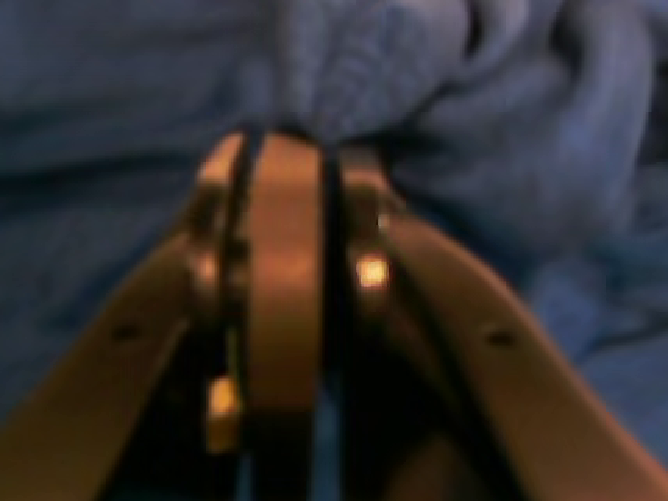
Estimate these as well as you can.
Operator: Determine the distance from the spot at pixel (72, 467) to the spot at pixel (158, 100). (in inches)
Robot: 8.9
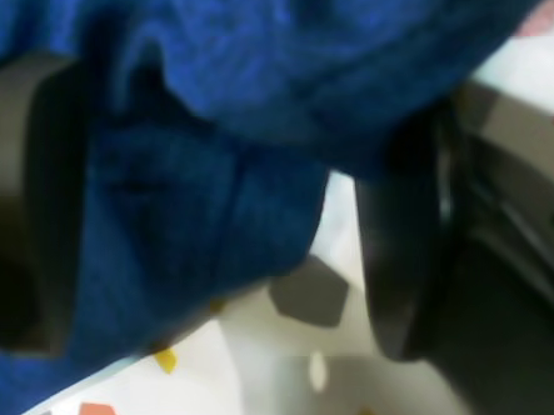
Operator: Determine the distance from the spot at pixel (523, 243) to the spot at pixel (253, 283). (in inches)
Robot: 2.0
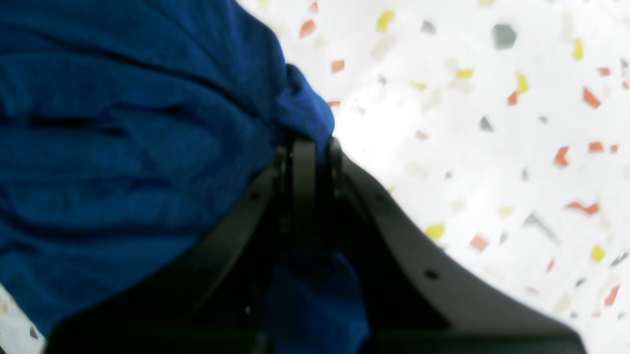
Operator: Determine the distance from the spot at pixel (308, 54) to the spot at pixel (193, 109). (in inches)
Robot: 2.7
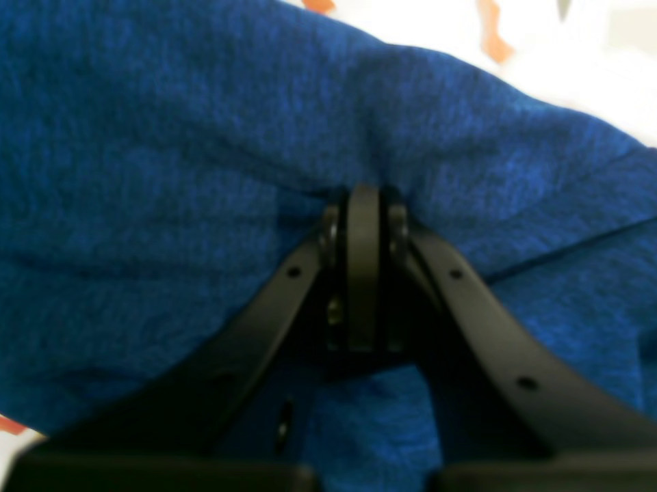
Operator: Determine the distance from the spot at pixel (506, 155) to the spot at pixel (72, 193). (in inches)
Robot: 4.7
